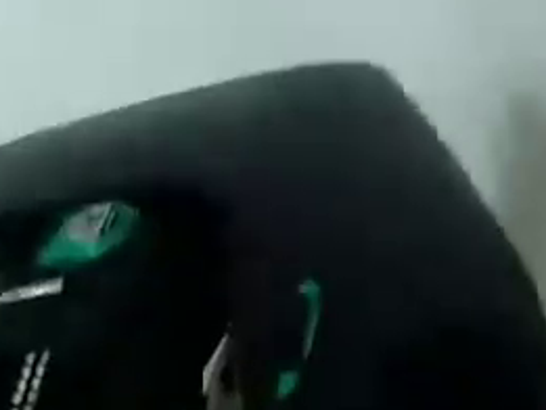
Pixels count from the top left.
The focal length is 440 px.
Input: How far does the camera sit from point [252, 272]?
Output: 24.3 cm.
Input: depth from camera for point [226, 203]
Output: 29.7 cm.
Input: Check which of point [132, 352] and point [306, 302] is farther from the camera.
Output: Point [306, 302].
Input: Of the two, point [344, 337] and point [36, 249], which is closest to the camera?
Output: Point [344, 337].
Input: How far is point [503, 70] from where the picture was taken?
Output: 51.1 cm.
